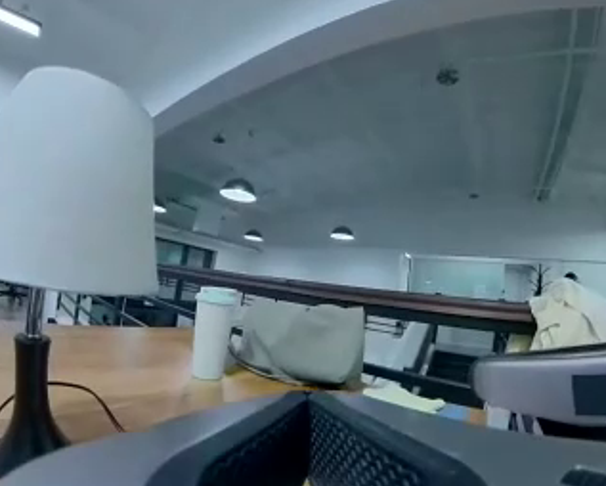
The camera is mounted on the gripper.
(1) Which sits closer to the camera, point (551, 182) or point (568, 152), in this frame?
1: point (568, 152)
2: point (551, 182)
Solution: 1: point (568, 152)
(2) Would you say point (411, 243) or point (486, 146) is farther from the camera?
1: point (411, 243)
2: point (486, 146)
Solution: 1: point (411, 243)
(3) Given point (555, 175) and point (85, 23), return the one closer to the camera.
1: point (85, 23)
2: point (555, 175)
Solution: 1: point (85, 23)
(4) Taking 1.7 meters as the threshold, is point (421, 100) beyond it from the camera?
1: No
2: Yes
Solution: 2: Yes
